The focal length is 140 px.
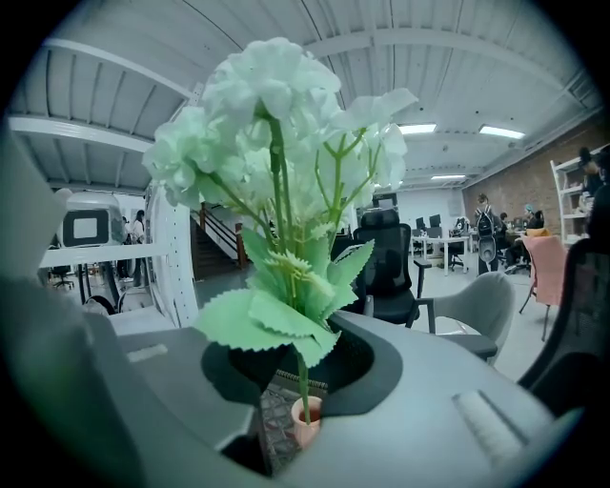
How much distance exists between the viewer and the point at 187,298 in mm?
527

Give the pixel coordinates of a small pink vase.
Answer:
(305, 420)

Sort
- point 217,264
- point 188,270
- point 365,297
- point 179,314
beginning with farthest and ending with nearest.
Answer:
point 217,264 > point 365,297 > point 188,270 > point 179,314

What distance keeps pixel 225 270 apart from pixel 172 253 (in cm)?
375.1

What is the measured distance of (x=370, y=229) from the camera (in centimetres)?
125.8

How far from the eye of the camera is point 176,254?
0.504m

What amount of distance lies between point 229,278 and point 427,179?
6.003 metres

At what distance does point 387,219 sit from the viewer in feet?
3.895

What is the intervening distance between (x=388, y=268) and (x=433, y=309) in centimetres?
54.7

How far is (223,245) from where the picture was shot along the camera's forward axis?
15.329ft

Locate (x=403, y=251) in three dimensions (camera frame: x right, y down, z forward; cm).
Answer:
(82.6, 10.0, 107.2)

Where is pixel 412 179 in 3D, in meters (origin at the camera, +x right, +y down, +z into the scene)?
(3.236, -1.799, 3.595)

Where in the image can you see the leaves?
[307,347]

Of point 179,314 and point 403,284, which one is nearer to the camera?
point 179,314

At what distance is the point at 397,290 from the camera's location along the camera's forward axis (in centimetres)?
104.5

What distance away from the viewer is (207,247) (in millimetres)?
3927

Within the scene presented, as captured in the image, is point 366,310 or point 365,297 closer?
point 366,310

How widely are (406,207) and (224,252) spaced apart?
601.6 centimetres

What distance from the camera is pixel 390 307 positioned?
2.706 feet
